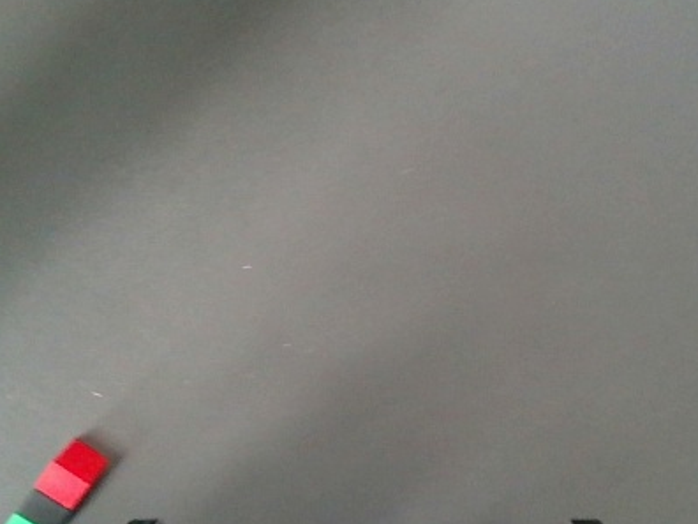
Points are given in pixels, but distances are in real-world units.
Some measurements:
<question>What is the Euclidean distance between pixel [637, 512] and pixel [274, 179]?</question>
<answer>0.413 m</answer>
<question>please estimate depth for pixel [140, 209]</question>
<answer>0.525 m</answer>
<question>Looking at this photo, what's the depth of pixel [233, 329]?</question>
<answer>0.547 m</answer>
